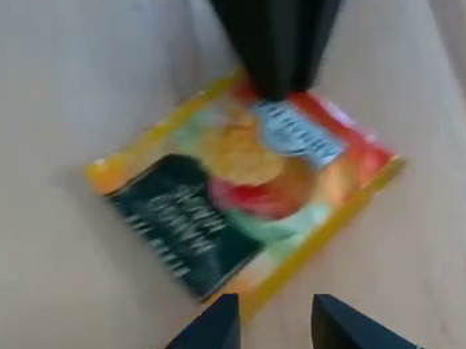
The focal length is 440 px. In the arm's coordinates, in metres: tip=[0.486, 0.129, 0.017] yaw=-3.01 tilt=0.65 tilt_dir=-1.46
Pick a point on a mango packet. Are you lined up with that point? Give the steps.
Mango packet: at (238, 185)
Spot straight below the gripper: (277, 318)
Gap right in the image ≈ -0.011 m
Gap up in the image ≈ 0.037 m
Image right, in the arm's axes = (cos(yaw), sin(yaw)) = (cos(-3.01), sin(-3.01)) = (-0.991, -0.131)
Image up, in the arm's axes = (-sin(yaw), cos(yaw)) = (0.131, -0.991)
Move = gap right · image right + gap up · image up = -0.011 · (-0.991, -0.131) + 0.037 · (0.131, -0.991) = (0.016, -0.035) m
Goal = tip + move = (0.486, 0.129) + (0.016, -0.035) = (0.502, 0.094) m
Length of the move = √(0.016² + (-0.035)²) = 0.038 m
Lined up (within 0.02 m)? 0.038 ≥ 0.02, so no
